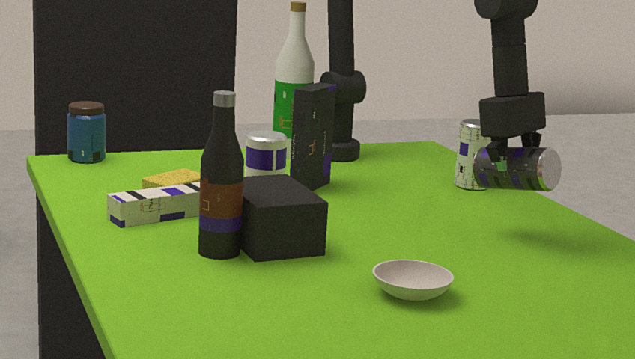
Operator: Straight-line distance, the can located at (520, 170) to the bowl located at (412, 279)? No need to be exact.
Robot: 27 cm
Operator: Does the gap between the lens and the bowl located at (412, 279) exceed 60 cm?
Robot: yes
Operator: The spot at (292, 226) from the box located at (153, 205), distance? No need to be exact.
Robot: 25 cm
